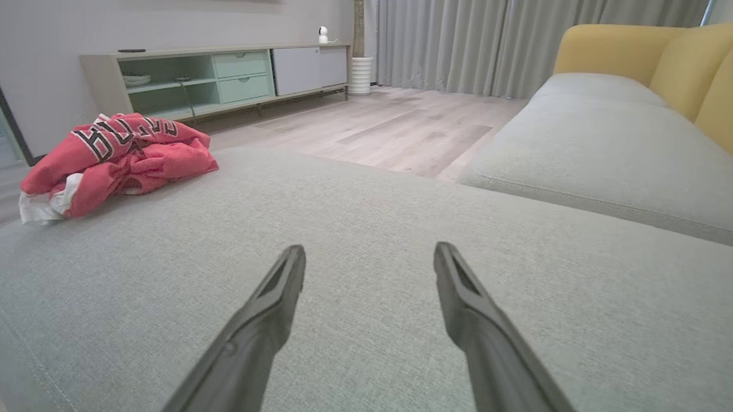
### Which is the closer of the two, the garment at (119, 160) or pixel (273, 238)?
pixel (273, 238)

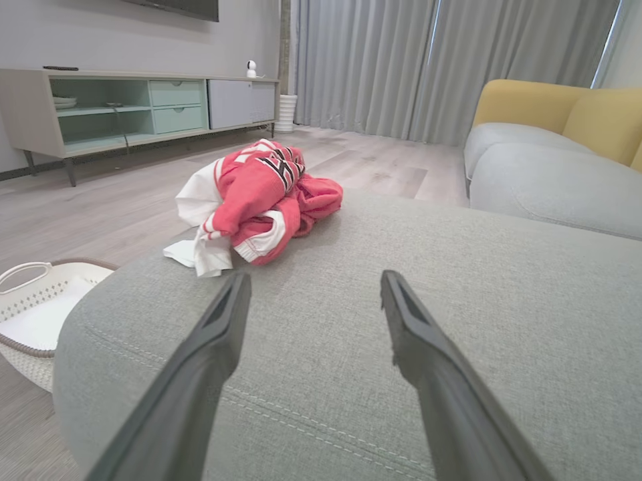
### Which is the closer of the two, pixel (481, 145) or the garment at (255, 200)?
garment at (255, 200)

